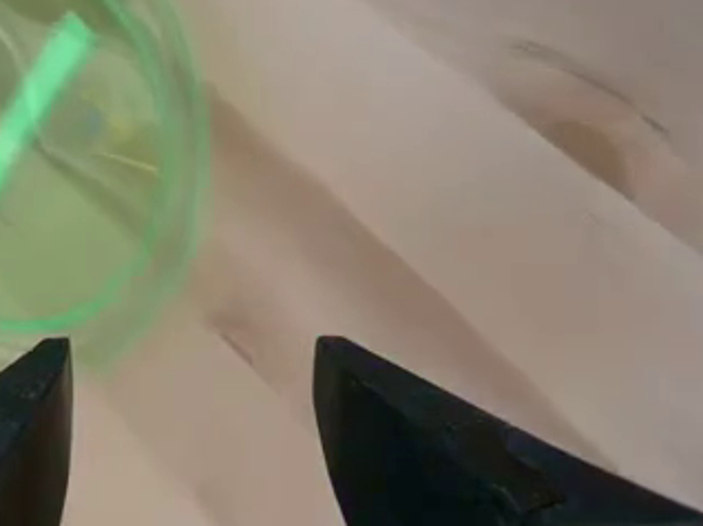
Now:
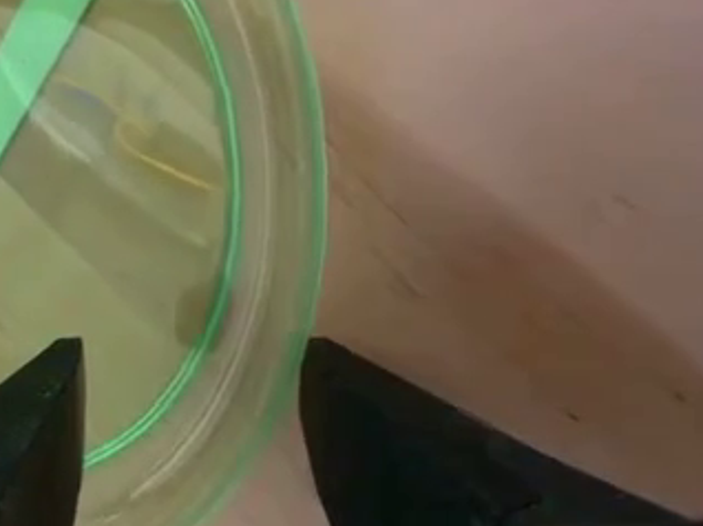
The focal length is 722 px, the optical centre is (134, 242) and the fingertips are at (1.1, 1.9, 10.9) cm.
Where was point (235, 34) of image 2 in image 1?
[168, 73]
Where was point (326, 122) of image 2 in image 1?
[211, 128]
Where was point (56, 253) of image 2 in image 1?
[66, 193]
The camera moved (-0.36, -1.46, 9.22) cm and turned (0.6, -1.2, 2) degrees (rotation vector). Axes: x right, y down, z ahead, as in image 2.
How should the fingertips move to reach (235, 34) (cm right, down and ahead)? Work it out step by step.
Same point in image 1: (168, 73)
Lens distortion: small
With the camera's turn undone = (168, 73) rotated by (-0.6, 1.2, -2) degrees = (177, 79)
Disparity in x = 177 - 235 = -58 px
Pixels from centre = 177 - 134 = 43 px
Depth = (focal length · move right - pixels from centre · move ahead) / disparity = (722 · (-0.36) - 43 · 9.22) / (-58) = (-259.92 - 396.46) / (-58) = -656.38 / (-58) = 11.3 cm
Right of the camera = (x - centre x) · depth / focal length = (235 - 134) · 11.3 / 722 = 1.6 cm
Down from the camera = (y - centre y) · depth / focal length = (34 - 242) · 11.3 / 722 = -3.3 cm
Offset = (right, down, depth) - fingertips = (1.6, -3.3, 11.3) - (1.1, 1.9, 10.9) = (0.5, -5.2, 0.4) cm
Between the fingers? no
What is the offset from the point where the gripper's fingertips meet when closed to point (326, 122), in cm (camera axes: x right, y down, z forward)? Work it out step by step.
Same point in image 1: (211, 128)
Lens distortion: small
With the camera's turn undone = (211, 128) rotated by (-0.6, 1.2, -2) degrees = (222, 133)
Disparity in x = 222 - 326 = -104 px
Pixels from centre = 222 - 134 = 88 px
Depth = (focal length · move right - pixels from centre · move ahead) / disparity = (722 · (-0.36) - 88 · 9.22) / (-104) = (-259.92 - 811.36) / (-104) = -1071.28 / (-104) = 10.3 cm
Right of the camera = (x - centre x) · depth / focal length = (326 - 134) · 10.3 / 722 = 2.7 cm
Down from the camera = (y - centre y) · depth / focal length = (122 - 242) · 10.3 / 722 = -1.7 cm
Offset = (right, down, depth) - fingertips = (2.7, -1.7, 10.3) - (1.1, 1.9, 10.9) = (1.6, -3.6, -0.6) cm
Between the fingers? no
